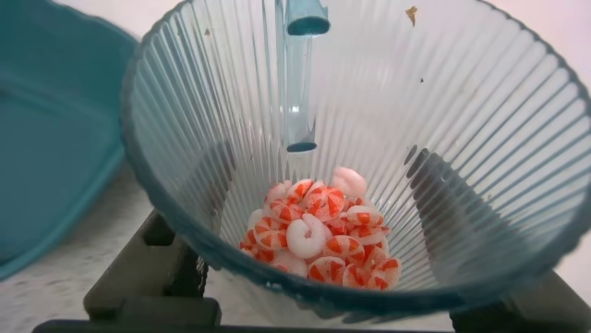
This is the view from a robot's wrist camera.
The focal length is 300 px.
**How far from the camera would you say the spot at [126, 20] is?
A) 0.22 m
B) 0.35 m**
B

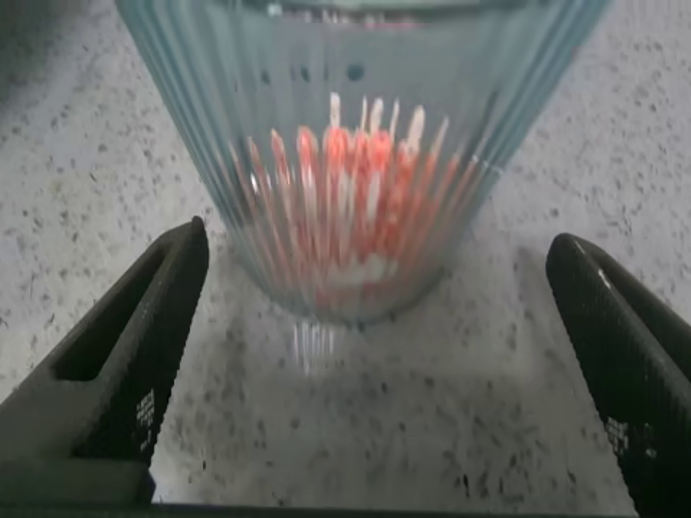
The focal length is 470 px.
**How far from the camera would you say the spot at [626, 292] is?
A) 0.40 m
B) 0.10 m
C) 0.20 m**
B

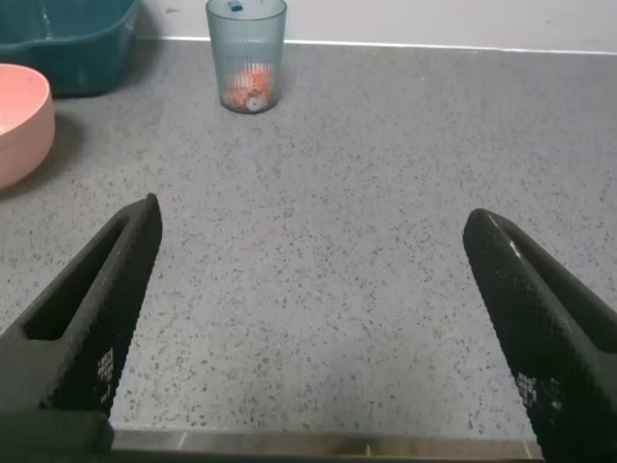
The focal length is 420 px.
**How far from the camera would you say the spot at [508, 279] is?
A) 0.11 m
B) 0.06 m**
A

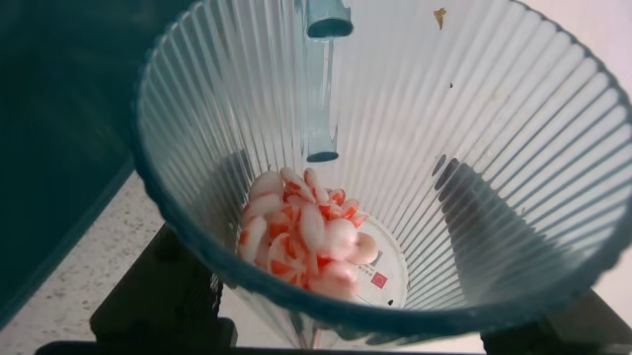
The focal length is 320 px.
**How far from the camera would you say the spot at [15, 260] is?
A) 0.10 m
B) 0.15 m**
A

